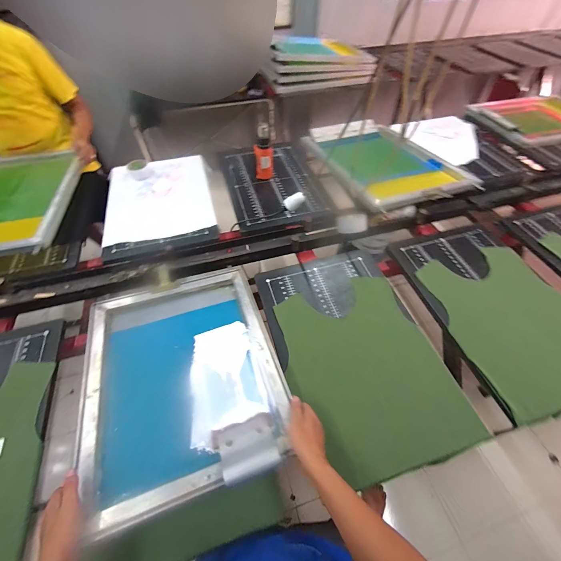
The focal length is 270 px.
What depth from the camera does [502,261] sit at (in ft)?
2.773

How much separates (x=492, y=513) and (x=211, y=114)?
2.830 meters

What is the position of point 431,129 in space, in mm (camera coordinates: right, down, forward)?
(774, -774, 1407)

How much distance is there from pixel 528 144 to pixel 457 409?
1.349 meters

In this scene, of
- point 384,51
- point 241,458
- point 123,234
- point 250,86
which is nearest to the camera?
point 241,458

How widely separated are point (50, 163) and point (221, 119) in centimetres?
139.7

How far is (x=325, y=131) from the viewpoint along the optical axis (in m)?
1.293

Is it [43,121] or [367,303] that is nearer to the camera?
[367,303]

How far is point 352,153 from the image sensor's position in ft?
3.864

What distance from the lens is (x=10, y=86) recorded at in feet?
3.403

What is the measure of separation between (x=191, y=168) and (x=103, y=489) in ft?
3.785

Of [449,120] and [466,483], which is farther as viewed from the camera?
[449,120]

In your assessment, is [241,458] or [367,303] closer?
[241,458]

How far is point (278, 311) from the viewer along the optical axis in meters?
0.784

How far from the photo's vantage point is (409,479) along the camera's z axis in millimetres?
1168

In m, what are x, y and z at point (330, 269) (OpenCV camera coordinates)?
(0.161, -0.037, 0.880)

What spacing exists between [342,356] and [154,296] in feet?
1.800

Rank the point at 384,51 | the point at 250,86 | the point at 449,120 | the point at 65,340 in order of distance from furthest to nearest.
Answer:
the point at 384,51 > the point at 250,86 > the point at 449,120 > the point at 65,340

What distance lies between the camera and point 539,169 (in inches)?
47.24

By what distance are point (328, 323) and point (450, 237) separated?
21.90 inches

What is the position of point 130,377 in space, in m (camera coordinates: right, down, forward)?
(-0.342, 0.221, 0.625)

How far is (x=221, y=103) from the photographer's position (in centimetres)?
200.5

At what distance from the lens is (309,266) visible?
889 millimetres
